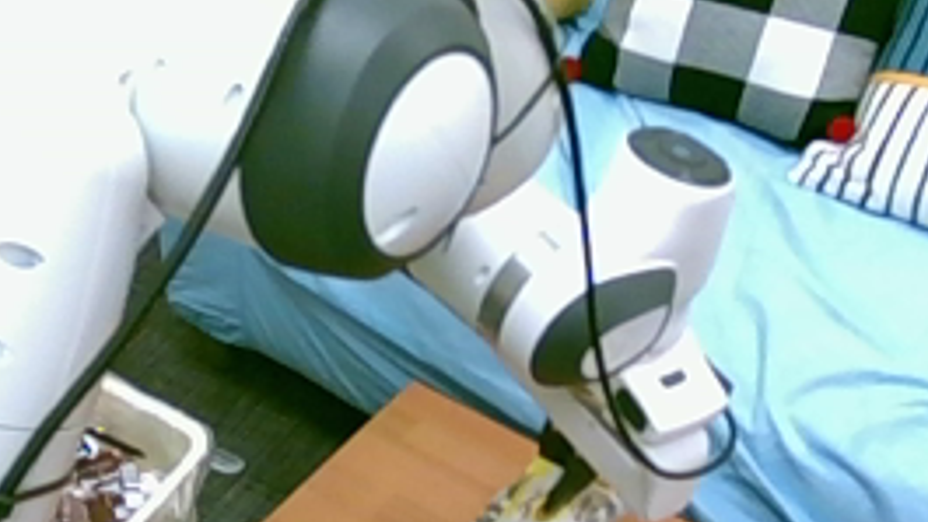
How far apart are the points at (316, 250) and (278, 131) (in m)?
0.041
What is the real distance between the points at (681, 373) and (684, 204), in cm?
13.8
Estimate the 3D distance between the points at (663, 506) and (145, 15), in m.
0.606
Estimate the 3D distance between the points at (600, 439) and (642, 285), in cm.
18.8
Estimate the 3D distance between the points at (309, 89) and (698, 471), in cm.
59.6
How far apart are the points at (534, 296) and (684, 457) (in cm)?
19.4
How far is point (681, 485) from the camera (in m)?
0.934
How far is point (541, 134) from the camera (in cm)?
60.3
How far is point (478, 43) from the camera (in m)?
0.437
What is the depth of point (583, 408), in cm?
97.7
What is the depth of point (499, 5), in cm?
53.0
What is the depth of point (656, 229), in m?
0.809
